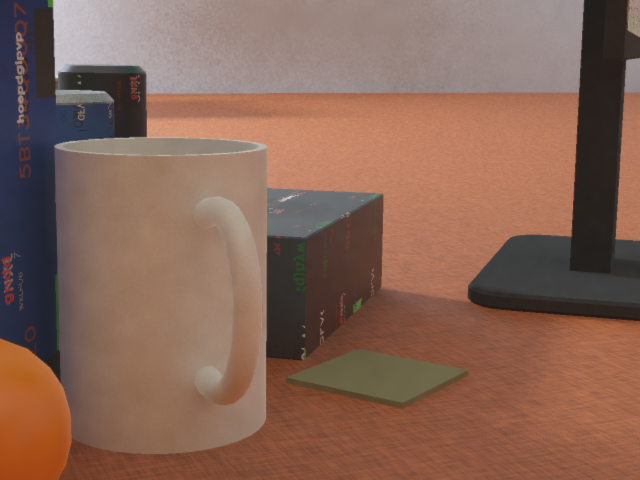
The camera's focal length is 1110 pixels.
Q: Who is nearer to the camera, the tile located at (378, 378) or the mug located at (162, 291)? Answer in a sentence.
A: I'd say the mug.
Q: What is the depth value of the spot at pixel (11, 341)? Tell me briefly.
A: Around 41.1 centimeters.
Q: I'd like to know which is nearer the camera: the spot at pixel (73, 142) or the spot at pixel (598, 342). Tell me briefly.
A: The spot at pixel (73, 142).
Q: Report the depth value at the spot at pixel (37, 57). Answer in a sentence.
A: It's 41.5 centimeters away.
